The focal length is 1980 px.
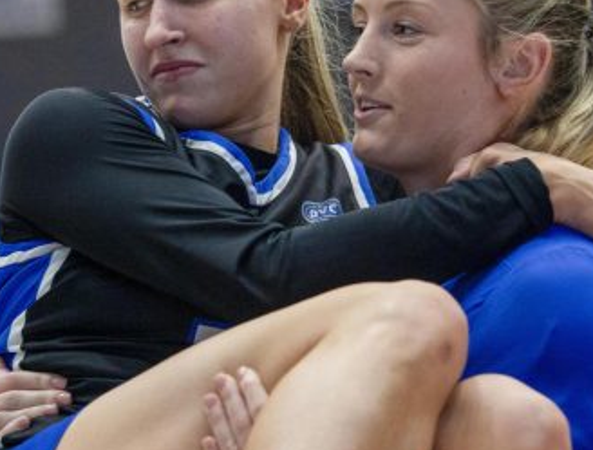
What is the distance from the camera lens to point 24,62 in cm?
1202

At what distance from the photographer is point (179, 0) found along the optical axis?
3079 mm

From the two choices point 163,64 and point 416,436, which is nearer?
point 416,436

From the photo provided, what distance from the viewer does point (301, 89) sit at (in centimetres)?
350

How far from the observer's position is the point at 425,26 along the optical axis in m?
2.89

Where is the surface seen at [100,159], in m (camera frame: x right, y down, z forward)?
(-0.28, -0.09, 2.85)

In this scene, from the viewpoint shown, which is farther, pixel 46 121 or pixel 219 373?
pixel 46 121

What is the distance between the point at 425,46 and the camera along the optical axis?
289cm

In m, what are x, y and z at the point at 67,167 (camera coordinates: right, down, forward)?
(-0.33, -0.08, 2.85)

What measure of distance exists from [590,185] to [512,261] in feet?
0.58

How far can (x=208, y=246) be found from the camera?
2711mm

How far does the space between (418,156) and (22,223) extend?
1.95 feet

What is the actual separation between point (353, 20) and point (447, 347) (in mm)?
877

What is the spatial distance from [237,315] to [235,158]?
380mm

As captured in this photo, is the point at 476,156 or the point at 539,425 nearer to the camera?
the point at 539,425

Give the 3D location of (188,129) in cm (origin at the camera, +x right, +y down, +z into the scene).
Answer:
(-17, -15, 312)

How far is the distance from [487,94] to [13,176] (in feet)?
2.32

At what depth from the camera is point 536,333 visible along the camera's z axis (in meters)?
2.59

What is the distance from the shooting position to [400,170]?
9.78 feet

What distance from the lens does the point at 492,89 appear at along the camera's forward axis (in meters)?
2.93

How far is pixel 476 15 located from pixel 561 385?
62cm
